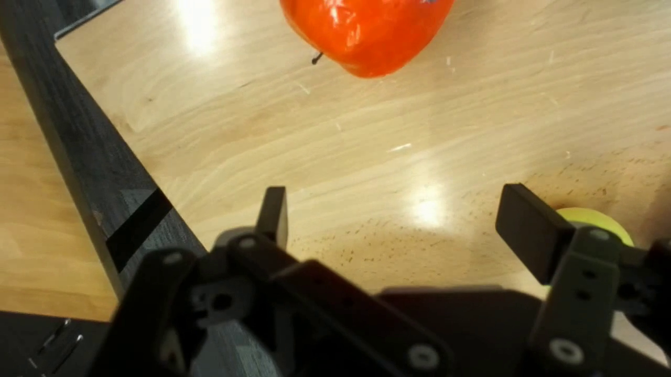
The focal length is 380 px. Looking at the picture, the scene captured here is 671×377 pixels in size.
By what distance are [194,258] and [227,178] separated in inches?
7.82

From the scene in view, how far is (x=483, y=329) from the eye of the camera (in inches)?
3.19

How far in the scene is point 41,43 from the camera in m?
1.202

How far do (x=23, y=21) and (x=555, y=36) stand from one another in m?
1.499

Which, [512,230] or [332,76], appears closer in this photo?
[512,230]

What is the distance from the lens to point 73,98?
1301mm

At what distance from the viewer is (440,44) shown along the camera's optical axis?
226mm

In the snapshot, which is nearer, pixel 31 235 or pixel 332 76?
pixel 332 76

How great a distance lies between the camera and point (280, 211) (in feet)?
0.433

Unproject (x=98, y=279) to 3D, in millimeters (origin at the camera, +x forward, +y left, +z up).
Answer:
(628, 390, -145)

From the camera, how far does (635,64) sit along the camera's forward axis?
0.217 meters

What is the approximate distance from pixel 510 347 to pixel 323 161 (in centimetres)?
21.2

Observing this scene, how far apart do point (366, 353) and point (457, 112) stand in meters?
0.207

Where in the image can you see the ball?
(597,223)

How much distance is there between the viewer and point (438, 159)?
264mm

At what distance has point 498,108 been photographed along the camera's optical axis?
0.240 m

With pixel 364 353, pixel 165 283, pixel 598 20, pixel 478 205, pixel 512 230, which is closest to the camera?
pixel 364 353

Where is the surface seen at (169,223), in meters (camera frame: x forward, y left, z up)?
(1.546, 0.675, -0.134)
